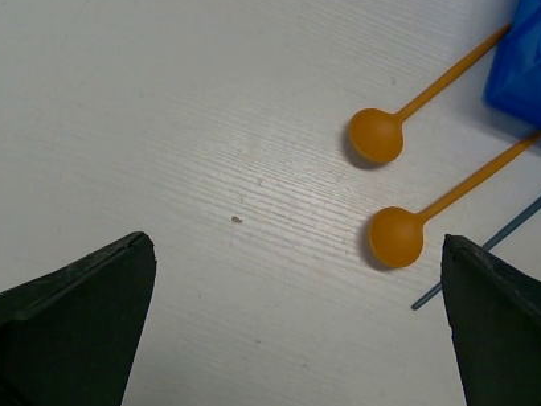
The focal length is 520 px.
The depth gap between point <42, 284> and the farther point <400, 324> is 240 mm.
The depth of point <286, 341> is 339 mm.
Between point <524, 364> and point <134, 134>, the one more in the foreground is point <524, 364>.
